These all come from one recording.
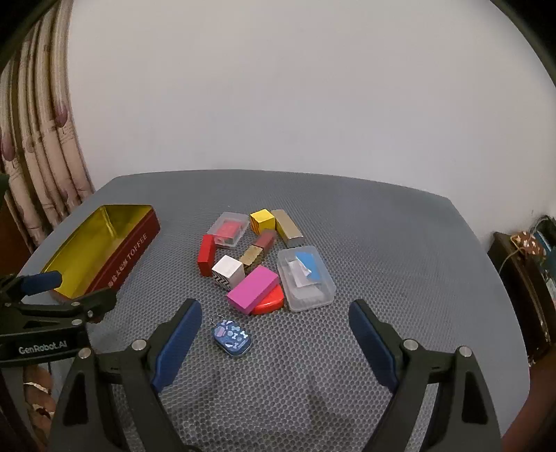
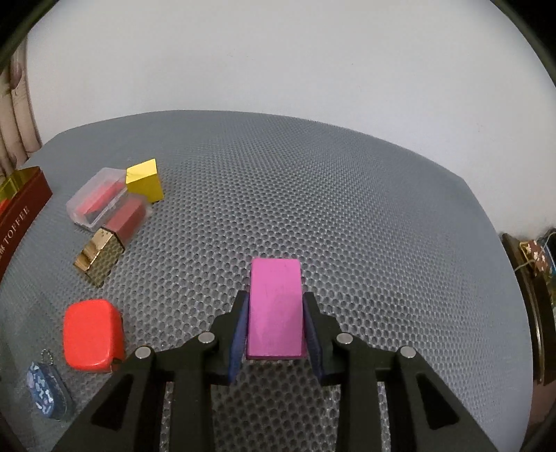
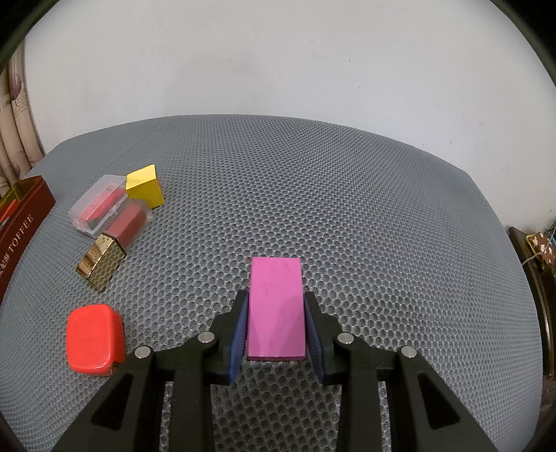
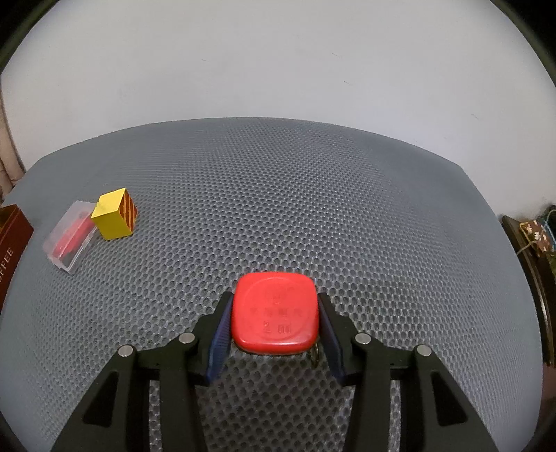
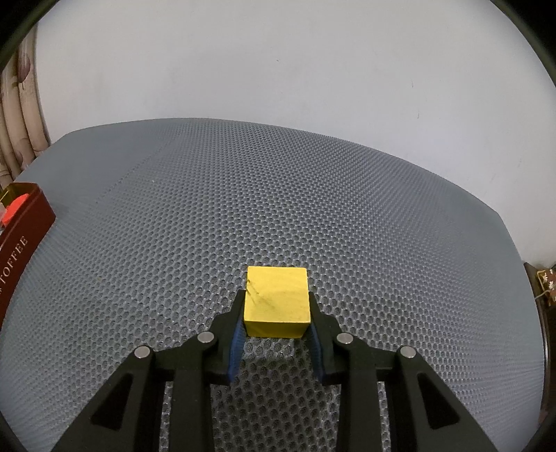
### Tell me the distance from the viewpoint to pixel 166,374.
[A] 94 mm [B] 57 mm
[B]

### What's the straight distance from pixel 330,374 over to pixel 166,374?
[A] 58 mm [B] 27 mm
[A]

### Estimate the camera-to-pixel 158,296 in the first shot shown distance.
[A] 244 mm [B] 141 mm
[A]

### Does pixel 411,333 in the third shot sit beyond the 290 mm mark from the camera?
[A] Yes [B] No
[B]

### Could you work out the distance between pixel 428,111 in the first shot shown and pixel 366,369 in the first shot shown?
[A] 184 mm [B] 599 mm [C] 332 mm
[B]

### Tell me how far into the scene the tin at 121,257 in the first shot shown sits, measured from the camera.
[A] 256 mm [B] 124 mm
[A]

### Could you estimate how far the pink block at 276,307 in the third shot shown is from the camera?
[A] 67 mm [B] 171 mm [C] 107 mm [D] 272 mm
[C]

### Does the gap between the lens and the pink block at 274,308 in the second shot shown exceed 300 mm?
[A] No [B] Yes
[A]

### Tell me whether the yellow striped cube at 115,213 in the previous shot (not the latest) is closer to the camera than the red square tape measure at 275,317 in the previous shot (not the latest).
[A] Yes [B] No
[B]

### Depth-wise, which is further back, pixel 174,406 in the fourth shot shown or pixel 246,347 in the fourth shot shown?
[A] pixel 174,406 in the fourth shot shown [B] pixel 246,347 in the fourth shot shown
[B]

